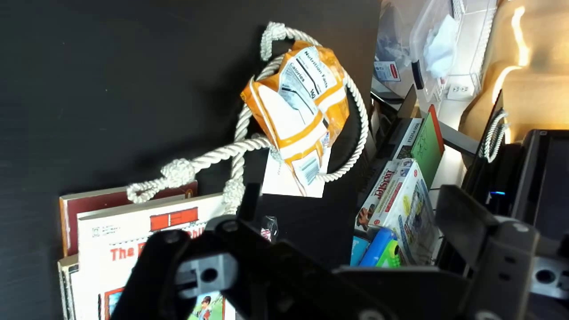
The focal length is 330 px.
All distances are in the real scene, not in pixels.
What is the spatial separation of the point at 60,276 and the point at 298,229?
288 mm

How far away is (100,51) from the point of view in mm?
246

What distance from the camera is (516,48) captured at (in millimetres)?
1467

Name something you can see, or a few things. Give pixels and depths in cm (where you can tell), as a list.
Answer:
- maroon book (102, 202): 24.8 cm
- white rope (227, 150)

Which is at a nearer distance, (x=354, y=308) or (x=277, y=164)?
(x=354, y=308)

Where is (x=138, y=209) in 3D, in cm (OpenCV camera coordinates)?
(-11.1, 3.6, 24.3)

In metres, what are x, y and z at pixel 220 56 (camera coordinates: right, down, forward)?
(-0.066, -0.104, 0.324)

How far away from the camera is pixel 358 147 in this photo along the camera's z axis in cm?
53.3

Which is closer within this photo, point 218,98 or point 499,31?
point 218,98

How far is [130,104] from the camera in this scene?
268 millimetres

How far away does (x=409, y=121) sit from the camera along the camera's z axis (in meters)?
1.103

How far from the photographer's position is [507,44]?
1.486 m

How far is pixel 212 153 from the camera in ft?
0.954

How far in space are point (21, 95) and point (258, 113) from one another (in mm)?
178

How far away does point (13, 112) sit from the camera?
214 mm

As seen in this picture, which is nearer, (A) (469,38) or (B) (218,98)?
(B) (218,98)

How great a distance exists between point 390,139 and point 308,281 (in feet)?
3.528

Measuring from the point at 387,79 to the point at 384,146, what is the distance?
0.371 meters
